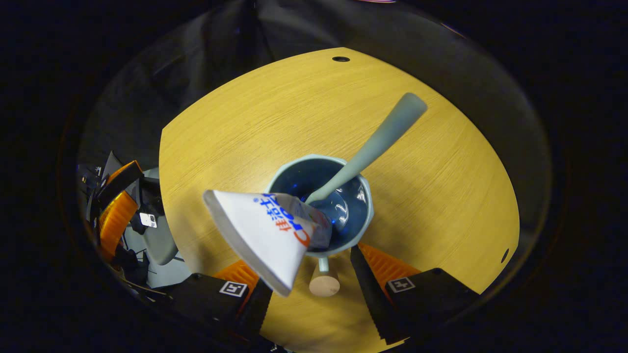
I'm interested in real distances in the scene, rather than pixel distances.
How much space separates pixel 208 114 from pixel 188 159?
0.15 metres

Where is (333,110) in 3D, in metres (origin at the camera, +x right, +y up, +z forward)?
(0.037, 0.156, 0.277)

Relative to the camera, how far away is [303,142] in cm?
25.7

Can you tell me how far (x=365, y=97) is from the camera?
11.26 inches

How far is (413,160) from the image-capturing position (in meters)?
0.23

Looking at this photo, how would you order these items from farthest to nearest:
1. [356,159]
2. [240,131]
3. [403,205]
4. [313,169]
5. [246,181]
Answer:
1. [240,131]
2. [246,181]
3. [403,205]
4. [313,169]
5. [356,159]

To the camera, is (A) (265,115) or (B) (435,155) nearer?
(B) (435,155)

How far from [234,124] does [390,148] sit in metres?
0.31

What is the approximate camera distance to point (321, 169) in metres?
0.12

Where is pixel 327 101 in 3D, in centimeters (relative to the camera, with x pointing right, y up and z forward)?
(2.6, 18.6, 28.6)

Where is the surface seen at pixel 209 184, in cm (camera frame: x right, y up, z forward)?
(-19.6, -0.8, 24.6)

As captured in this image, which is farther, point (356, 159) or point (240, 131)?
point (240, 131)

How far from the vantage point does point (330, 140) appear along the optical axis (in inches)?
10.03

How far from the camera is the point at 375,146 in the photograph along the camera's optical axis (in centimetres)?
6.3

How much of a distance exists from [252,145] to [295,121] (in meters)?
0.09

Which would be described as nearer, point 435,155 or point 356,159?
point 356,159

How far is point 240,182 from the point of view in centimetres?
24.2

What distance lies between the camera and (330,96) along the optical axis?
0.29 metres

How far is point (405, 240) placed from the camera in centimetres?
19.3

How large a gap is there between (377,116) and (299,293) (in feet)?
1.24

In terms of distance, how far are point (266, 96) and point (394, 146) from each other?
0.30 metres

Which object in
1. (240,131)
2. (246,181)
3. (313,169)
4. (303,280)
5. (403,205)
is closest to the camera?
(313,169)

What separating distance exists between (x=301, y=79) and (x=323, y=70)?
79 millimetres
